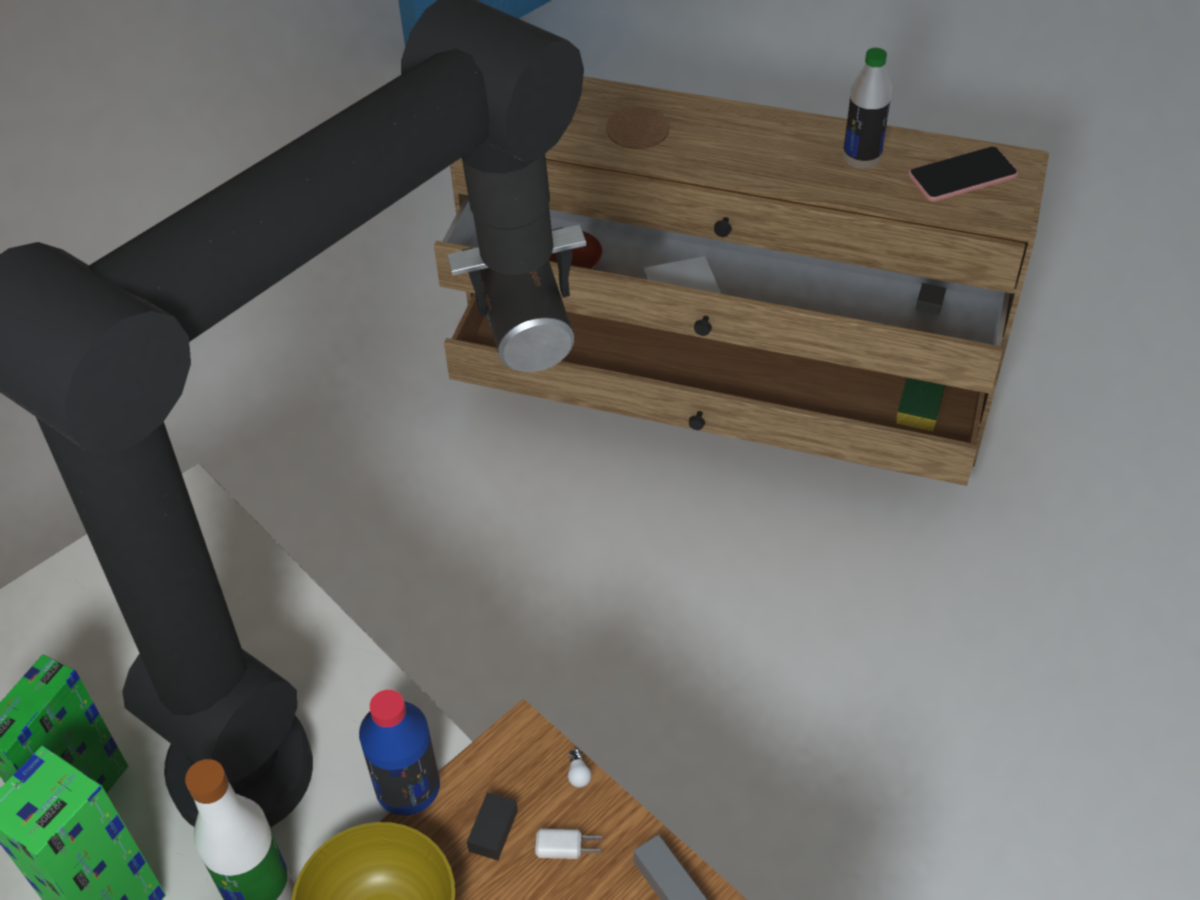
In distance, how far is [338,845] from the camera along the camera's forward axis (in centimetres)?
134.0

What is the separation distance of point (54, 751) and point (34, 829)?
158 mm

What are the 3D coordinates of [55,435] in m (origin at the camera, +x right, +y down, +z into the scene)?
(-0.365, -0.010, 1.013)

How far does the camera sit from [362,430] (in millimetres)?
2659

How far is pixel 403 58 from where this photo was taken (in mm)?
1222

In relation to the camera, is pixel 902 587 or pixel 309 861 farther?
pixel 902 587

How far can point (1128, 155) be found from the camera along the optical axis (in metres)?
3.085

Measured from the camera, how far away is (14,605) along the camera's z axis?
1.571 metres

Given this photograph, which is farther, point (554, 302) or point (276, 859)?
point (554, 302)

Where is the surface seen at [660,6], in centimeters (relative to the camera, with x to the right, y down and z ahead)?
(13.8, -101.4, 345.5)

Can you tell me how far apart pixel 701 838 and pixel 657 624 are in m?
0.367

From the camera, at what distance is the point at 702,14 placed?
343.2 centimetres

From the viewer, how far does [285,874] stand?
1.323 metres

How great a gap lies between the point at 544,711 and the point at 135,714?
103.5 cm

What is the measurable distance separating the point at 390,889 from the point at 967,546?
1.384m

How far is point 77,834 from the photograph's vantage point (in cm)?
120.1

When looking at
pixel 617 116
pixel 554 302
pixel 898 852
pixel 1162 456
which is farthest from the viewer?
pixel 1162 456
